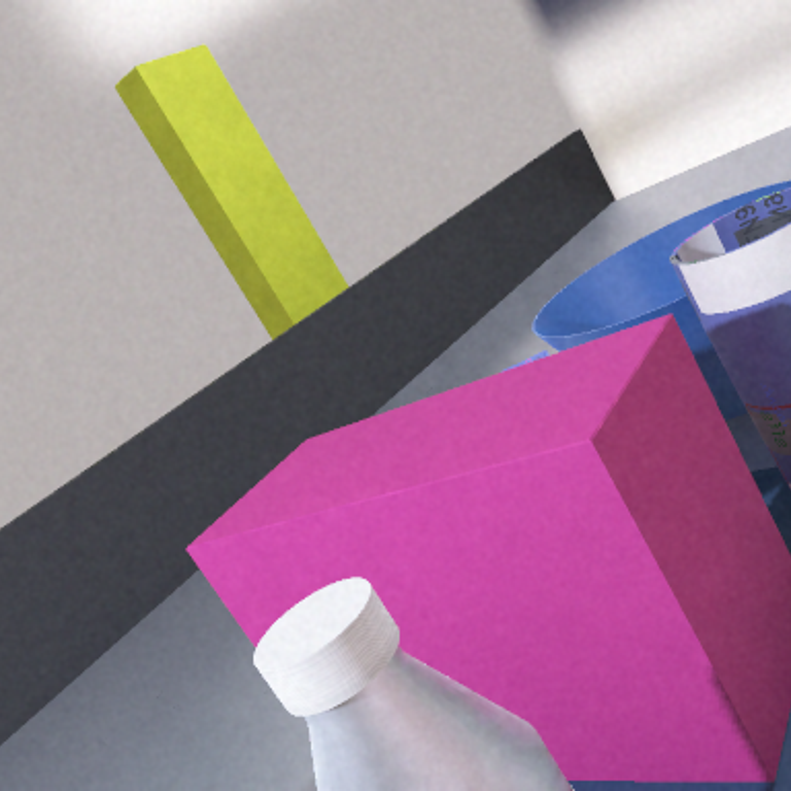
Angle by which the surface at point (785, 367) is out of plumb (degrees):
2
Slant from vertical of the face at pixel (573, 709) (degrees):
0
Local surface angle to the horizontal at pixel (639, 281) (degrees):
61
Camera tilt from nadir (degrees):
78
